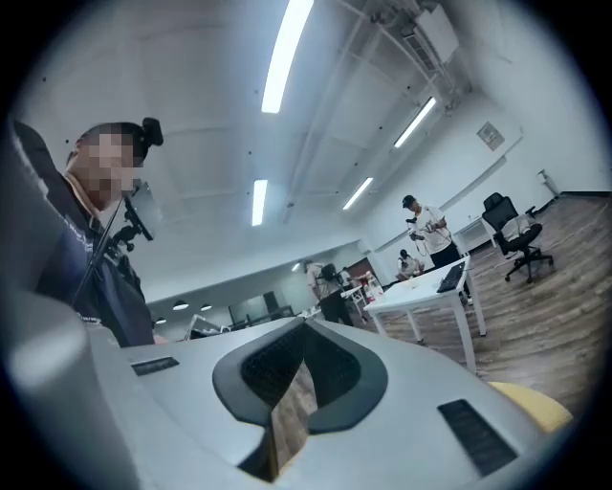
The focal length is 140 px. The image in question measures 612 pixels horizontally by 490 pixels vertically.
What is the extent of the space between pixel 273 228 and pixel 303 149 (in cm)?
267.6

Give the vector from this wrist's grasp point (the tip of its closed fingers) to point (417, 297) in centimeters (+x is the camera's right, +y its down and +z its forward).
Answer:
(84.4, 34.5, 77.4)

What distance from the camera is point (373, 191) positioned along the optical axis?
4.81m

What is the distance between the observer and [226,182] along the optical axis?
292.7 cm

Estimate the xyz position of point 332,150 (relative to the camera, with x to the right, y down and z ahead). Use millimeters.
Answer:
(638, -2147, 2983)

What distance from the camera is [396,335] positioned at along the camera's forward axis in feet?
5.92

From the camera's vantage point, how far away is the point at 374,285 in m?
1.29

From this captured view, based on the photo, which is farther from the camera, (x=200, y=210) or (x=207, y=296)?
(x=207, y=296)

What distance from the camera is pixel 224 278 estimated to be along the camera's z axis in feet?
11.89

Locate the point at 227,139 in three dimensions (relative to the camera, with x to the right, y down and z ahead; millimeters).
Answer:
(-1389, -1873, 2083)

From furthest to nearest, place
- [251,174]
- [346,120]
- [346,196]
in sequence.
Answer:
1. [346,196]
2. [251,174]
3. [346,120]

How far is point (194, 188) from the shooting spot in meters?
2.69

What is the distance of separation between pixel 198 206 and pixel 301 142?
2952 mm

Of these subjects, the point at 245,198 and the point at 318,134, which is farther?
the point at 245,198

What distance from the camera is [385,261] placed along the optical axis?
215.37 inches

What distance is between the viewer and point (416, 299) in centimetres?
87.0

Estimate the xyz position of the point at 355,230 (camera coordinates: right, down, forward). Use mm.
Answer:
(2135, -569, 5906)

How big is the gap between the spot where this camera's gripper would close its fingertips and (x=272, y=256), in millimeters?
4357

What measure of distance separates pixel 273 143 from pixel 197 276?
12.466 feet

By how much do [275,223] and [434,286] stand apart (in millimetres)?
4516

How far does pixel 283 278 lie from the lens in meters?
8.10

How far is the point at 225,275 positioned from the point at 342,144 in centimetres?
446.6

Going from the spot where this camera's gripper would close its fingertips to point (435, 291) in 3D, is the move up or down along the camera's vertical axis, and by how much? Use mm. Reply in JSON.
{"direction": "down", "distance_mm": 275}

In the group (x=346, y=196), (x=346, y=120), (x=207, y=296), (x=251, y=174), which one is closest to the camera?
(x=346, y=120)

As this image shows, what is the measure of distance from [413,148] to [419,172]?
0.73m

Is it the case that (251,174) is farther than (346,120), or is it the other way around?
(251,174)

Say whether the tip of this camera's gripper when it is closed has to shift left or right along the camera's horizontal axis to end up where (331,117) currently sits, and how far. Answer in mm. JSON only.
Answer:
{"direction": "right", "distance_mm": 473}
